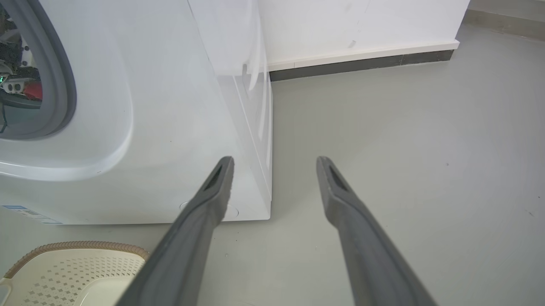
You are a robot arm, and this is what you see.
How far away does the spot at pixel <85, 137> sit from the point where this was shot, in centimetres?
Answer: 28cm
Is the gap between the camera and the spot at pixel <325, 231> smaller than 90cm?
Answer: yes
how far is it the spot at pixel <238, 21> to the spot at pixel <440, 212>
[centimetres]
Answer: 53cm
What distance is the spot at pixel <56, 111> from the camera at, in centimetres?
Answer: 24cm
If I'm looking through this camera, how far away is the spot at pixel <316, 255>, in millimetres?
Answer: 417mm
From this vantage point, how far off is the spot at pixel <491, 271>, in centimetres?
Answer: 35cm
